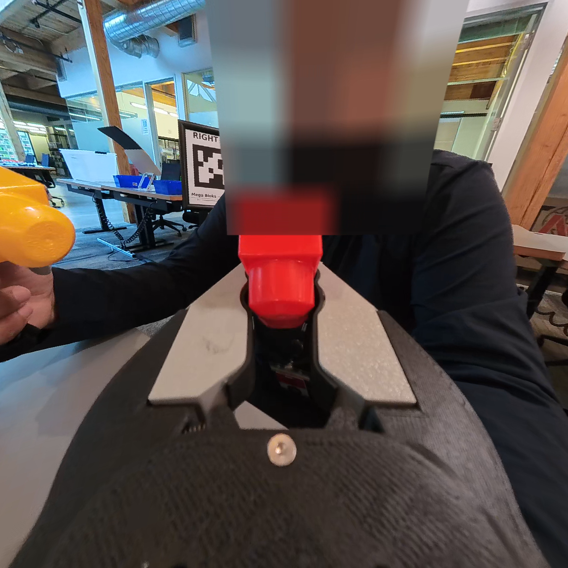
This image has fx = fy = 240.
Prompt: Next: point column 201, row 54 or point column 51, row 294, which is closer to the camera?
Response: point column 51, row 294

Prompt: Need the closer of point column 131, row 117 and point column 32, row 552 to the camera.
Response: point column 32, row 552

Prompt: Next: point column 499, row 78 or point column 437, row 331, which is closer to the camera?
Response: point column 437, row 331

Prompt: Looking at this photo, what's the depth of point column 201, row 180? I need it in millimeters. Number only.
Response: 937

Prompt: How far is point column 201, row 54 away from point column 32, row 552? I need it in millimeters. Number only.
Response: 5244

